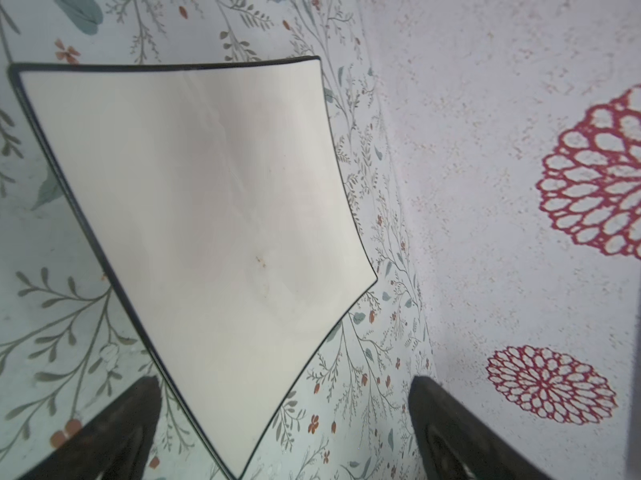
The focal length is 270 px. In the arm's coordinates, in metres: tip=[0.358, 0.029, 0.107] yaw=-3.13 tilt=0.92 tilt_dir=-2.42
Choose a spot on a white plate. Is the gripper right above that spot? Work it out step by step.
White plate: pixel (194, 199)
Going straight down, the gripper lands at: (181, 346)
Gap right in the picture ≈ 0.007 m
Gap up in the picture ≈ 0.079 m
Picture right, in the arm's axes = (cos(yaw), sin(yaw)) = (cos(-3.13), sin(-3.13)) = (-1.000, -0.012)
Picture up, in the arm's axes = (-sin(yaw), cos(yaw)) = (0.012, -1.000)
Move = gap right · picture right + gap up · picture up = 0.007 · (-1.000, -0.012) + 0.079 · (0.012, -1.000) = (-0.006, -0.079) m
Goal = tip + move = (0.358, 0.029) + (-0.006, -0.079) = (0.352, -0.050) m
Distance to move = √((-0.006)² + (-0.079)²) = 0.079 m
Lined up (within 0.02 m)? 0.079 ≥ 0.02, so no
